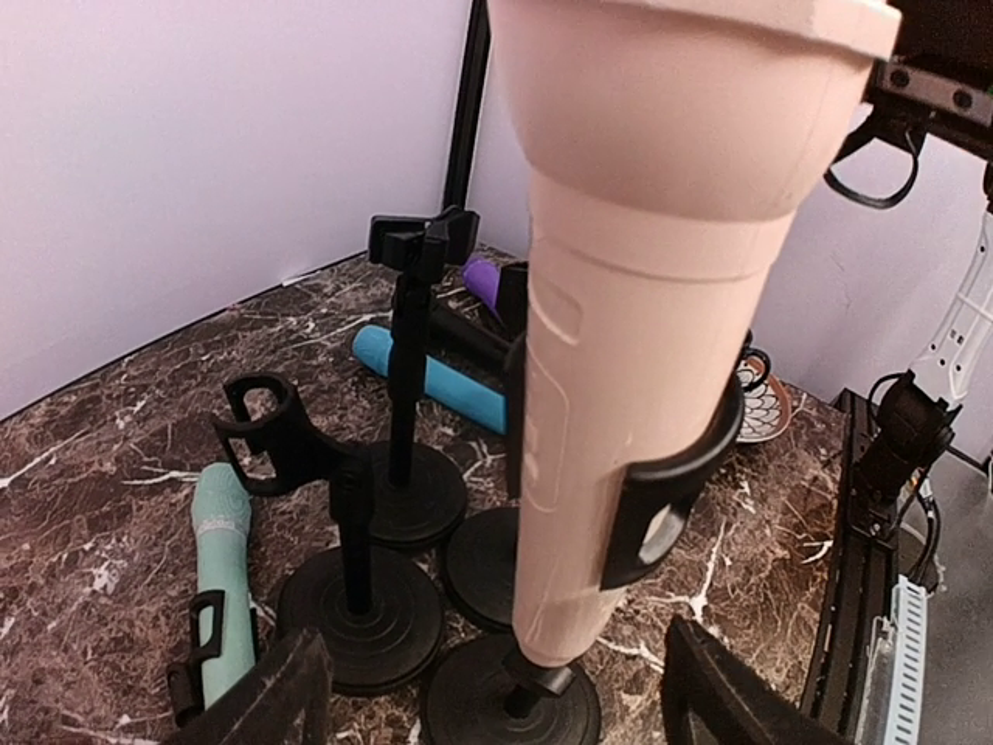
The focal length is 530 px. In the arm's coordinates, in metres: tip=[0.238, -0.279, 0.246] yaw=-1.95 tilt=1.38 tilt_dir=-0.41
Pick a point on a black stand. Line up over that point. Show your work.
Black stand: at (419, 488)
Going straight down, the gripper lands: below the picture
Error right in the picture ≈ -0.022 m
Error up in the picture ≈ 0.237 m
Picture right, in the arm's axes = (cos(yaw), sin(yaw)) = (cos(-1.95), sin(-1.95)) = (-0.370, -0.929)
Picture up, in the arm's axes = (-sin(yaw), cos(yaw)) = (0.929, -0.370)
Move = error right · picture right + error up · picture up = -0.022 · (-0.370, -0.929) + 0.237 · (0.929, -0.370) = (0.228, -0.067) m
Target = tip + move = (0.238, -0.279) + (0.228, -0.067) = (0.466, -0.346) m
Distance to move = √(0.228² + (-0.067)²) = 0.238 m
Lined up already (within 0.02 m)? 0.238 ≥ 0.02, so no
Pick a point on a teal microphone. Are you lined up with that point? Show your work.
Teal microphone: at (222, 505)
Going straight down, the gripper lands: below the picture
Error right in the picture ≈ -0.156 m
Error up in the picture ≈ 0.173 m
Picture right, in the arm's axes = (cos(yaw), sin(yaw)) = (cos(-1.95), sin(-1.95)) = (-0.370, -0.929)
Picture up, in the arm's axes = (-sin(yaw), cos(yaw)) = (0.929, -0.370)
Move = error right · picture right + error up · picture up = -0.156 · (-0.370, -0.929) + 0.173 · (0.929, -0.370) = (0.218, 0.081) m
Target = tip + move = (0.238, -0.279) + (0.218, 0.081) = (0.456, -0.198) m
Distance to move = √(0.218² + 0.081²) = 0.233 m
Lined up (within 0.02 m)? 0.233 ≥ 0.02, so no
